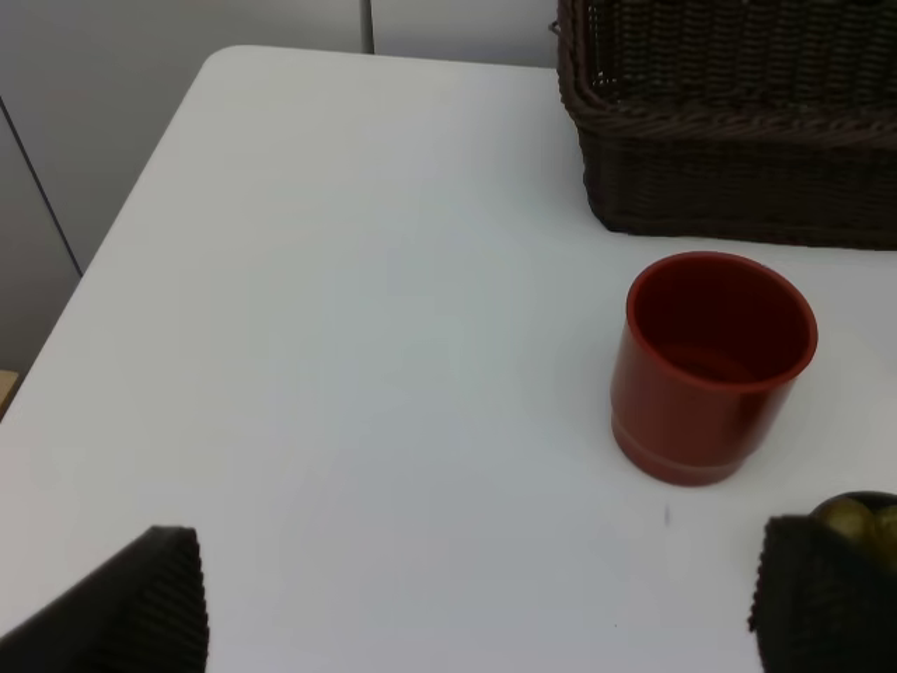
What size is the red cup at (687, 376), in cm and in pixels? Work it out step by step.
Physical size ≈ 10.9 cm
Endpoints: (634, 463), (757, 264)
Size in the image = sqrt((757 - 634)^2 + (463 - 264)^2) = 234 px
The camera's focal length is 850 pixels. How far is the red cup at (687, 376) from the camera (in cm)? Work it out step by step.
Depth = focal length * physical size / size in the image = 850 * 10.9 / 234 = 39.6 cm
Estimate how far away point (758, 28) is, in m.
0.569
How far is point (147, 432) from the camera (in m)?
0.419
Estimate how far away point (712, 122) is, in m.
0.433
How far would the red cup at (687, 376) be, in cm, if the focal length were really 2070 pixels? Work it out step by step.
Depth = focal length * physical size / size in the image = 2070 * 10.9 / 234 = 96.4 cm
